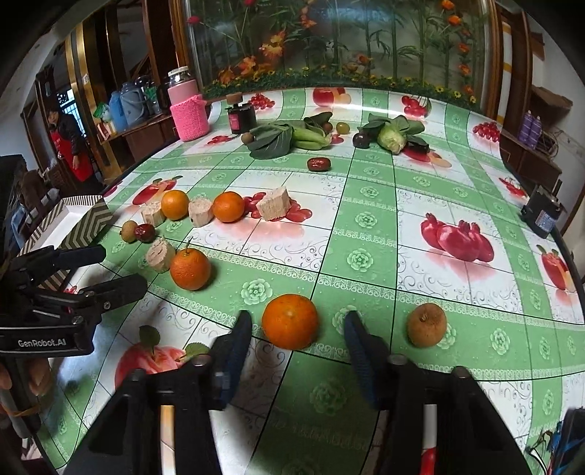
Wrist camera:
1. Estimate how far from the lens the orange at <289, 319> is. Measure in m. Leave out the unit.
0.12
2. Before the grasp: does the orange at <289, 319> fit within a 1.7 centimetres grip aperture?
no
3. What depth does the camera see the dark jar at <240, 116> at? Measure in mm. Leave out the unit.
378
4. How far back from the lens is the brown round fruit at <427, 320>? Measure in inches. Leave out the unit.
4
